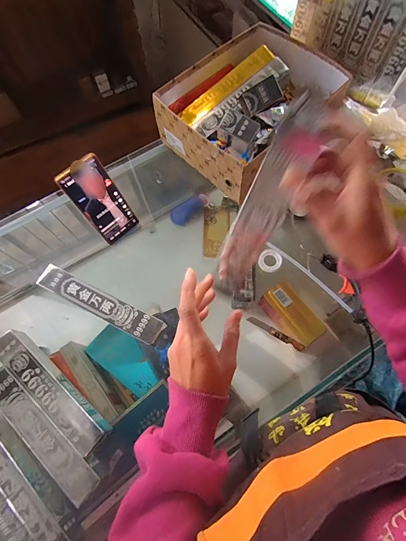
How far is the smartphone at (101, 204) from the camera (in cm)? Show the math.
Opposite edges: (71, 163), (125, 234)
True size across the line of sight ≈ 15.5 cm
Size in pixels = √((125 - 71)² + (234 - 163)²) = 89 px
Focal length ≈ 290 px
Depth = focal length · true size / size in pixels = 290 · 15.5 / 89 = 50.5 cm
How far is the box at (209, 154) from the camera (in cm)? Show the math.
Opposite edges: (183, 161), (302, 44)
True size across the line of sight ≈ 33.0 cm
Size in pixels = √((302 - 183)² + (161 - 44)²) = 167 px
Depth = focal length · true size / size in pixels = 290 · 33.0 / 167 = 57.3 cm
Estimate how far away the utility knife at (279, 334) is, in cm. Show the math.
Opposite edges: (248, 317), (304, 349)
True size across the line of sight ≈ 11.0 cm
Size in pixels = √((304 - 248)² + (349 - 317)²) = 64 px
Depth = focal length · true size / size in pixels = 290 · 11.0 / 64 = 49.8 cm
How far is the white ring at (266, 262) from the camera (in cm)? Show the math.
Opposite edges: (258, 261), (282, 261)
True size across the line of sight ≈ 4.5 cm
Size in pixels = 282 - 258 = 24 px
Depth = focal length · true size / size in pixels = 290 · 4.5 / 24 = 54.4 cm
